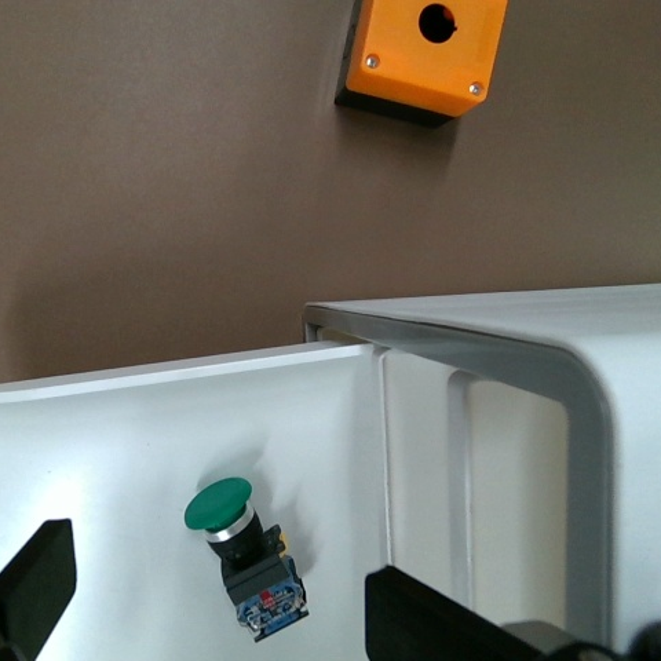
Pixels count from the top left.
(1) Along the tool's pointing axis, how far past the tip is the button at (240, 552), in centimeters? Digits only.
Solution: 10.1
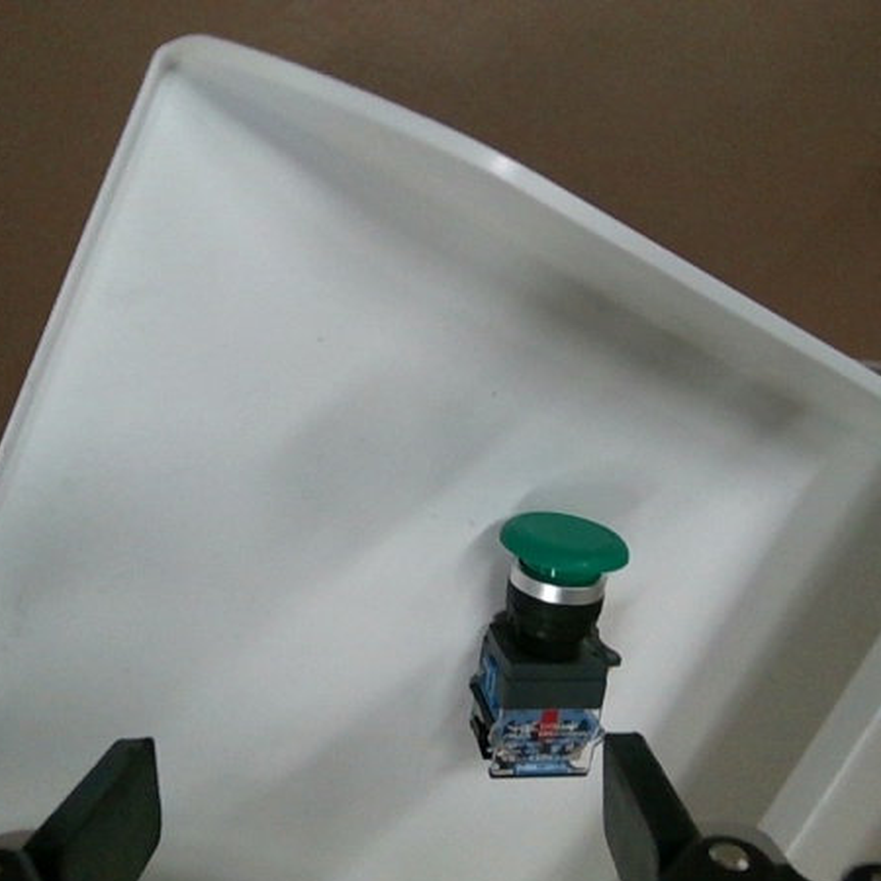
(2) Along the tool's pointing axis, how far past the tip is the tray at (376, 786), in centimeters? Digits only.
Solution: 8.8
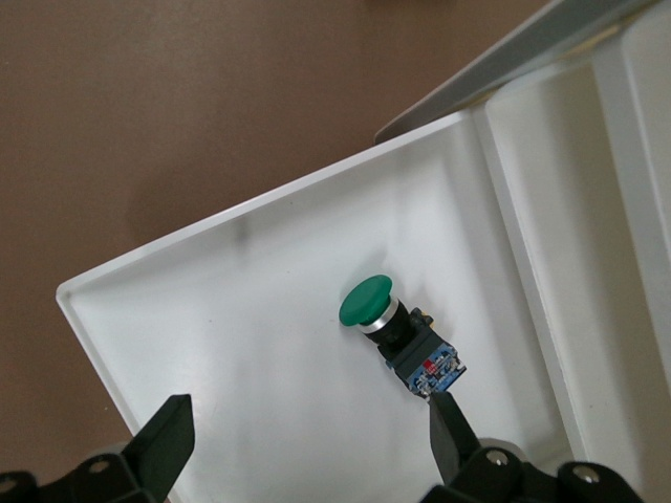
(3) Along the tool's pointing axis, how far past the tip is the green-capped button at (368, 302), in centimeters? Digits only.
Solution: 6.8
